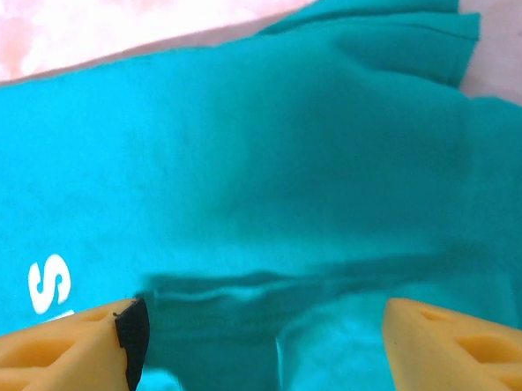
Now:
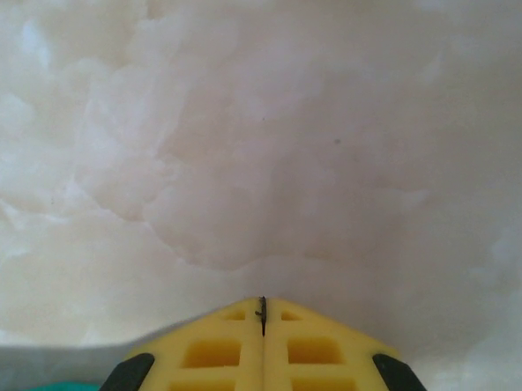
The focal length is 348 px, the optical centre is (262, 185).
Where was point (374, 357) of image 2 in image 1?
on the gripper
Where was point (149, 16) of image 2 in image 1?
out of view
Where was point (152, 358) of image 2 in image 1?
on the gripper
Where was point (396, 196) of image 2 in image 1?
out of view
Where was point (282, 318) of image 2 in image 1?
on the gripper
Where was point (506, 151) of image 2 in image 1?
out of view
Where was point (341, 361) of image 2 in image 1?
on the gripper
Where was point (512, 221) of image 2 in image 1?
out of view
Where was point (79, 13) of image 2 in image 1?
out of view
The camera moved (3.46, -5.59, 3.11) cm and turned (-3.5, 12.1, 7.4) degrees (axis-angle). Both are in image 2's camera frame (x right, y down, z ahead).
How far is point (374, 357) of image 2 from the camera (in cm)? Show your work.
Match in image 1: it moves with the camera, so can't triangulate
Depth ≈ 6.2 cm
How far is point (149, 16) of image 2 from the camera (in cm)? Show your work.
Match in image 1: out of view, so can't triangulate
Depth ≈ 10.7 cm
